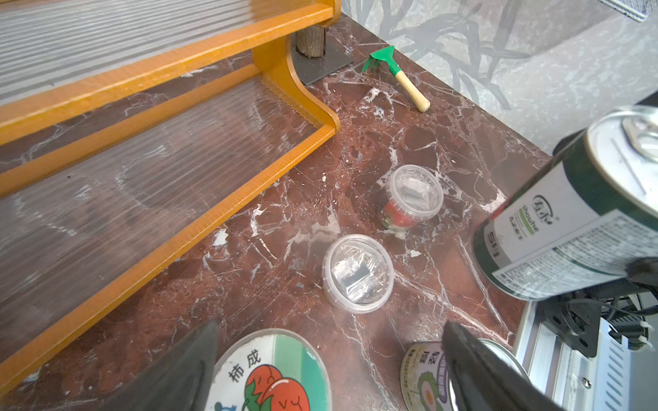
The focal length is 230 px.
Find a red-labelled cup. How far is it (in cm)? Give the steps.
Position in the image: (414, 191)
Edges: (387, 194), (441, 206)
Size in pixels = sqrt((441 - 387)^2 + (206 - 194)^2) = 55 px
Real size: about 6.5 cm
Distance = focal length * real size / size in pixels = 230 * 6.5 / 55 = 27.2 cm
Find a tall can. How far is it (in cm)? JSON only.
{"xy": [560, 240], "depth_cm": 13.4}
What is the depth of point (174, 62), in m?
0.165
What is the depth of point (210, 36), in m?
0.198
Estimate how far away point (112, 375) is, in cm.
19.9
